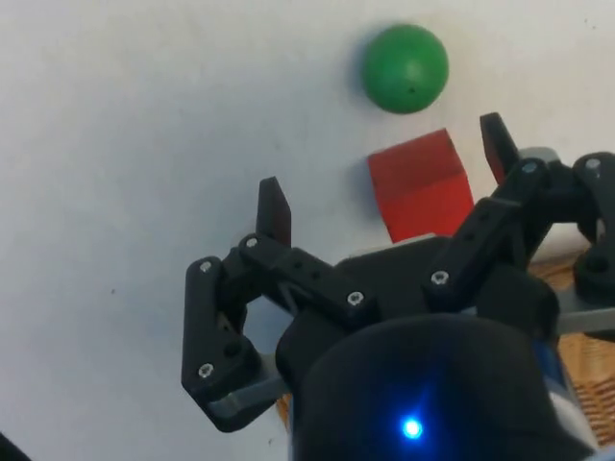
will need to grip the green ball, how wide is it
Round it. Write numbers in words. four centimetres
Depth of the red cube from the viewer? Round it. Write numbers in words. thirty-two centimetres
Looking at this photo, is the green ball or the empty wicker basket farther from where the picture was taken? the empty wicker basket
